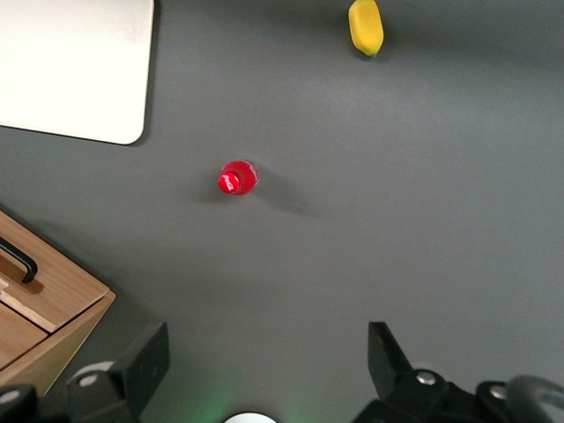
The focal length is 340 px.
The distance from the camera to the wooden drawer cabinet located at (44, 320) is 482 mm.
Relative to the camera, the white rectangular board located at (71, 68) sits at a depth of 579 mm.
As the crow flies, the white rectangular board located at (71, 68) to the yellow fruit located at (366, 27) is 500 mm.
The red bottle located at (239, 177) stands 190 mm high.
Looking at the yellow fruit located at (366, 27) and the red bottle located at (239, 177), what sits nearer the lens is the red bottle.
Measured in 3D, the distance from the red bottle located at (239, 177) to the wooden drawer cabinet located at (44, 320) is 352 mm.
